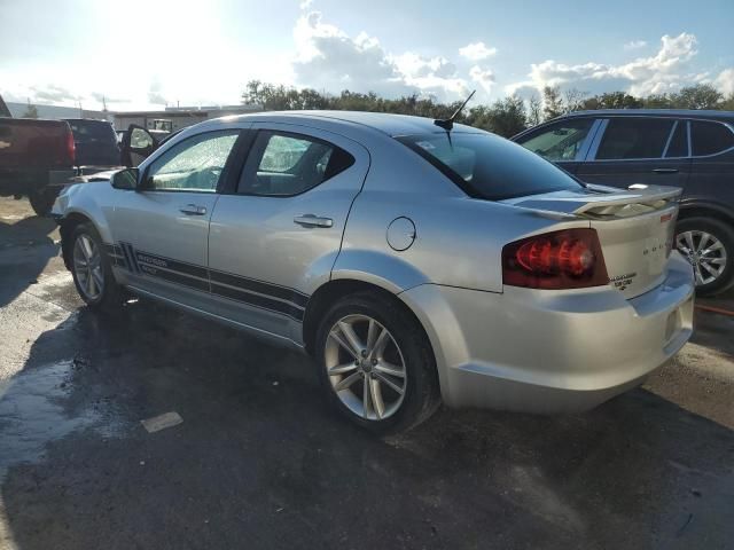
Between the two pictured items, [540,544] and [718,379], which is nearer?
[540,544]

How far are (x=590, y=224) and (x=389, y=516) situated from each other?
1483 mm

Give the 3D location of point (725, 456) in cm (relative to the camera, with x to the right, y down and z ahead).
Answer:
(179, 91, 289)

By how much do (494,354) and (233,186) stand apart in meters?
1.96

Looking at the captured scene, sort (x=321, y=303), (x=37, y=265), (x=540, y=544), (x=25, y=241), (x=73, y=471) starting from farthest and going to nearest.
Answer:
(x=25, y=241) > (x=37, y=265) > (x=321, y=303) > (x=73, y=471) > (x=540, y=544)

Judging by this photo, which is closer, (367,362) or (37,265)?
(367,362)

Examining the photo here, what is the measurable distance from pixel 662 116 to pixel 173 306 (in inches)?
192

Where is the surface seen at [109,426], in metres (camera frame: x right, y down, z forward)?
(-1.37, 0.81, 3.09)

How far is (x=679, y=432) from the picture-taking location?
3.12m

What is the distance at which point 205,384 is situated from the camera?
11.9 feet

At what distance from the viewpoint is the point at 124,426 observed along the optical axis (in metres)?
3.09

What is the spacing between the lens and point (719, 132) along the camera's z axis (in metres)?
5.38

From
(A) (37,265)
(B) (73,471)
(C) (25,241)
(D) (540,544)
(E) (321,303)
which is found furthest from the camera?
(C) (25,241)

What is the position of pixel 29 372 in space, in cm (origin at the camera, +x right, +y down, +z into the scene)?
(-220, 64, 376)

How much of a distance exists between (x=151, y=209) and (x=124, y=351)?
1033 mm

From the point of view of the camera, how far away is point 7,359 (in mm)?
3961

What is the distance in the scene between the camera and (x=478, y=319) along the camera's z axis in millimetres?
2525

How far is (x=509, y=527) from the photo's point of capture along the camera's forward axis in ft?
7.75

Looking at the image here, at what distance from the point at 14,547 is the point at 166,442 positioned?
823 mm

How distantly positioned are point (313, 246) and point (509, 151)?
1.37 metres

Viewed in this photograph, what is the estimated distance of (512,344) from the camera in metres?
2.47

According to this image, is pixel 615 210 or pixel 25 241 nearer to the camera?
pixel 615 210

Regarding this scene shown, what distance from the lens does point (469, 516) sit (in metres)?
2.42
